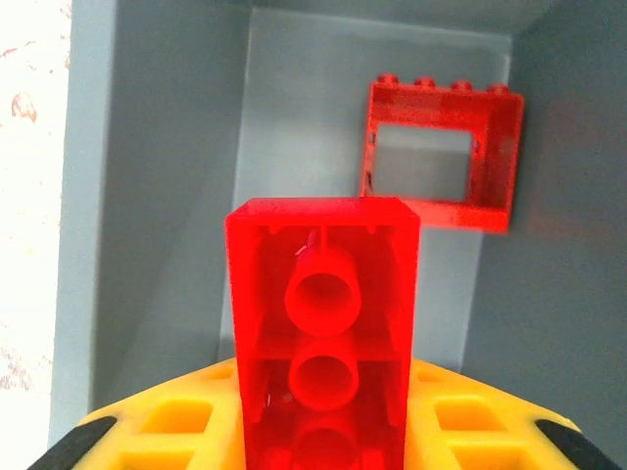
### How far from the surface at (103, 176) is the surface at (316, 181)? (in centimetres) A rough figure will do. Number only.
12

### Camera distance of the surface at (316, 181)? (in centimetres) A rough figure will do. Number only.
19

### Depth of the surface at (418, 318) from the viewer? (in centimetres) A rough figure will do. Number only.
20

### Give me the depth of the surface at (337, 124). (in centimetres) A rough figure will do. Number only.
19

### what is distance of the surface at (281, 296) to the camera
(in centimetres) A rough figure will do. Number only.
7

